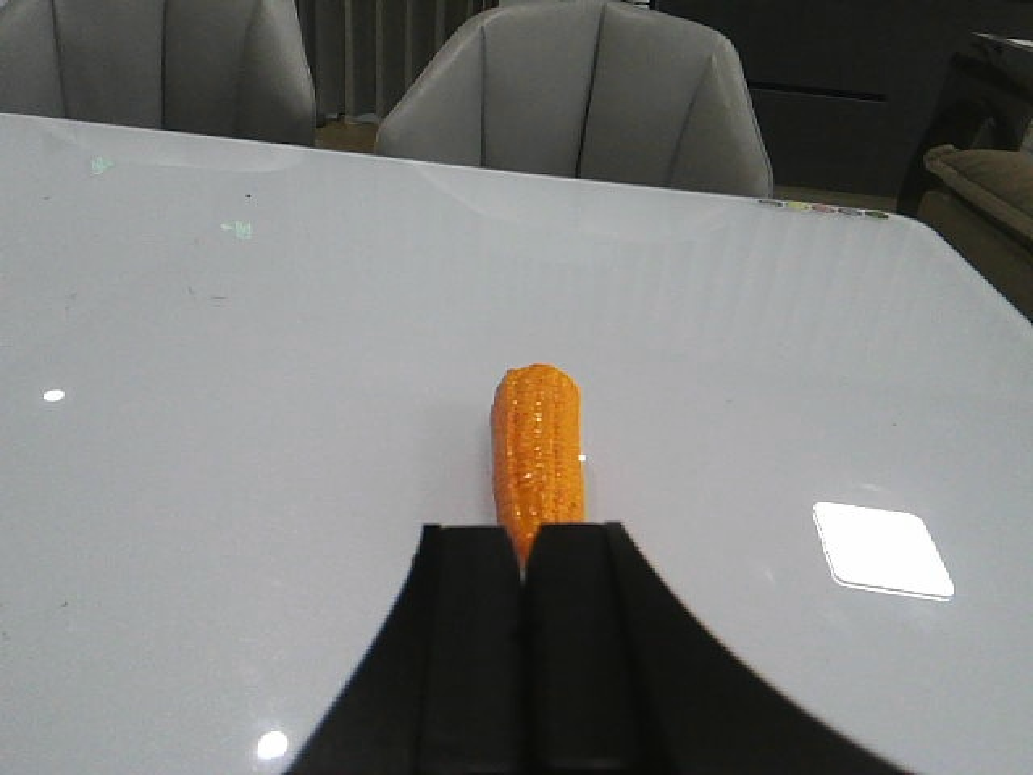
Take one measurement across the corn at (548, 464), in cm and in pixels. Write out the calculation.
Physical size ≈ 4.1 cm
Edges: (493, 468), (583, 463)
Size in pixels = √((583 − 493)² + (468 − 463)²) = 90 px
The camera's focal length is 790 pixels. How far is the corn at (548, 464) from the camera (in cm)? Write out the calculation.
Distance from the camera = focal length × physical size ÷ size in pixels = 790 × 4.1 ÷ 90 = 36.0 cm
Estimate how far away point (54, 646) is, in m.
0.293
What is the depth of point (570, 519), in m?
0.333
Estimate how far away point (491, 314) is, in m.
0.568
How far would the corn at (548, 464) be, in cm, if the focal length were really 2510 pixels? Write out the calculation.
Distance from the camera = focal length × physical size ÷ size in pixels = 2510 × 4.1 ÷ 90 = 114.3 cm
